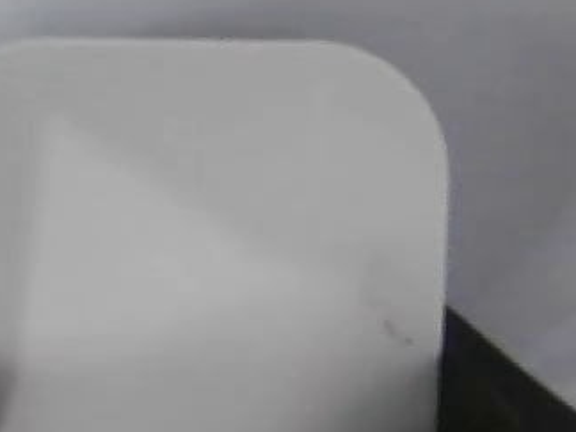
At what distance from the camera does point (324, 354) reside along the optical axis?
10.1 cm

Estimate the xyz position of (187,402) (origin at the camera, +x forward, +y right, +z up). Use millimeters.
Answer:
(100, -11, -21)

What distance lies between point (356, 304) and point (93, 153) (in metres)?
0.034

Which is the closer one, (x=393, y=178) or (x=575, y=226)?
(x=393, y=178)

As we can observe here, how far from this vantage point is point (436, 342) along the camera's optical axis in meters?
0.104

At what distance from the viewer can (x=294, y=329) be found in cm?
10.0

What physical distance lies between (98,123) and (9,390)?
0.106 feet

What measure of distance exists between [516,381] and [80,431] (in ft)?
0.158

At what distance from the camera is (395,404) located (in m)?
0.102

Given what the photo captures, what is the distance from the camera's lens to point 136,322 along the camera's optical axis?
0.323 feet

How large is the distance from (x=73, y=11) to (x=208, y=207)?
0.043 m

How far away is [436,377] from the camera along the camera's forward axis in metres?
0.103

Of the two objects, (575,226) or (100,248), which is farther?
(575,226)

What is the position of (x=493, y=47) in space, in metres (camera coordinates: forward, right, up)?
(0.127, 0.029, 0.024)

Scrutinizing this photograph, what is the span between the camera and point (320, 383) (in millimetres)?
101

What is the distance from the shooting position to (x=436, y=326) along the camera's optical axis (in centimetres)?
10.5

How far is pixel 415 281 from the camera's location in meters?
0.101

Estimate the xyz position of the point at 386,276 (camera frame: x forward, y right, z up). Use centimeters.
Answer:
(10.1, 1.1, -0.7)

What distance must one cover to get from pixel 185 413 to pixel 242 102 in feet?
0.118

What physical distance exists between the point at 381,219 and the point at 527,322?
0.165 feet

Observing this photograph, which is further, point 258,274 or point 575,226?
point 575,226
